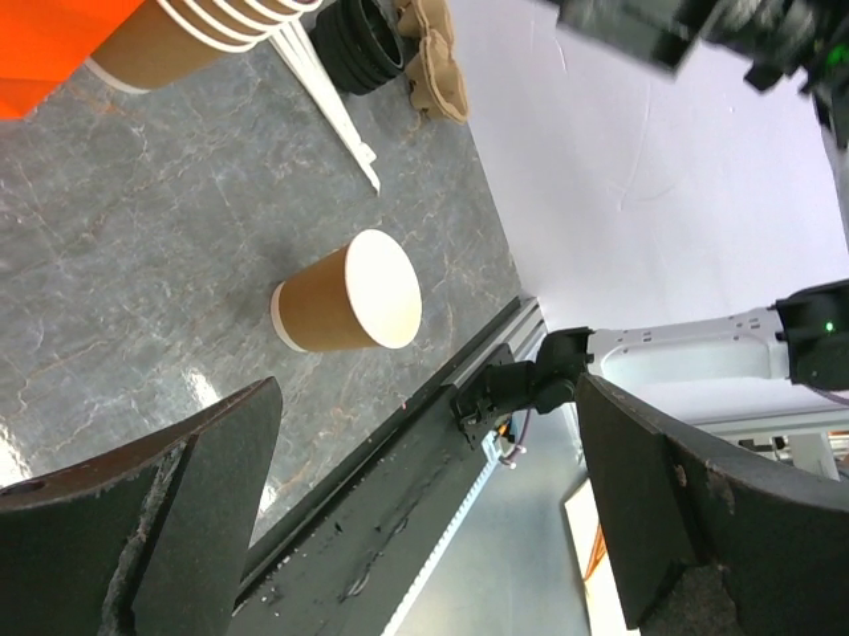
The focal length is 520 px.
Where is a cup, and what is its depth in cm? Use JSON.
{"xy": [354, 298], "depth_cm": 34.9}
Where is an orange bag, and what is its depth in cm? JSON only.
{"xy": [48, 39], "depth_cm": 21.7}
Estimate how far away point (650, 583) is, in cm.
9.9
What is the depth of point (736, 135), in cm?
73.9
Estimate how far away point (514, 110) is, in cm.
85.0
